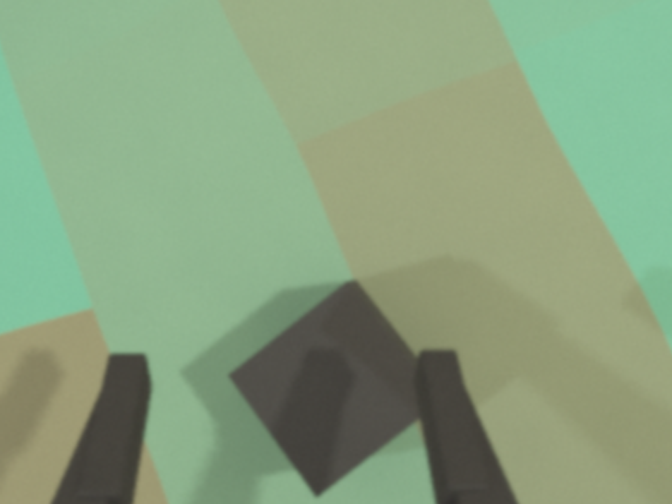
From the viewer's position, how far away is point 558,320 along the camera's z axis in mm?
167

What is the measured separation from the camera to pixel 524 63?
0.17m

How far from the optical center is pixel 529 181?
168 millimetres

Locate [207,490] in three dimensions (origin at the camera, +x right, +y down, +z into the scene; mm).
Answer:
(-31, 56, 174)

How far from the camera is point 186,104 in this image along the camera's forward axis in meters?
0.18

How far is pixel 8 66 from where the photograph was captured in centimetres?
18.2

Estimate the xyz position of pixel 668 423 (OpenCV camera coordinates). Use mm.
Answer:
(72, 37, 164)

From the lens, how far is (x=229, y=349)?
0.17 metres

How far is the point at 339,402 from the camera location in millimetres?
145

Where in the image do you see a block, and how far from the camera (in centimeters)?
[332,387], 14.6 centimeters

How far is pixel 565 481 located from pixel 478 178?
0.07 m

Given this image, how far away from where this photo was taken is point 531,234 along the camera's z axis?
168 mm

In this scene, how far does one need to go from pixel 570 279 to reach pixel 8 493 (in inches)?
5.72

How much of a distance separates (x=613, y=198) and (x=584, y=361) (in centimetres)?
3.7
